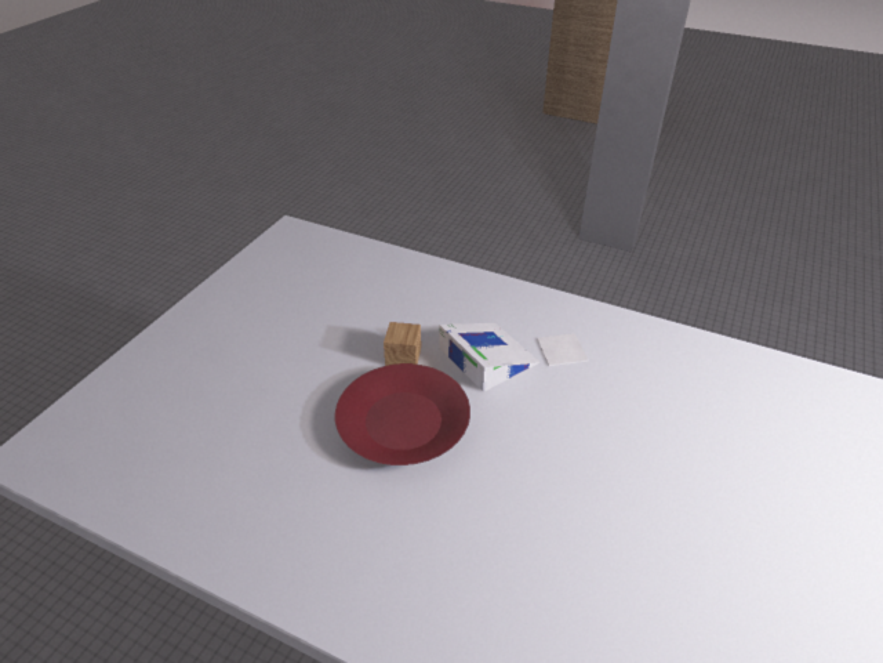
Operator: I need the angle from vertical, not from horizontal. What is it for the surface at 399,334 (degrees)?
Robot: 90°
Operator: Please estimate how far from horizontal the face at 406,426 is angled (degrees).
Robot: 0°
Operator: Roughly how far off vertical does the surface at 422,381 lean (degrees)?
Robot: 62°
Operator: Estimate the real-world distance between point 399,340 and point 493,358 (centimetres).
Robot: 13.0cm
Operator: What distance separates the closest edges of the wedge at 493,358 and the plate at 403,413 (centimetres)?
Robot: 3.1cm
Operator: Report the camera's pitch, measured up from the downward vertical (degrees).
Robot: 49°
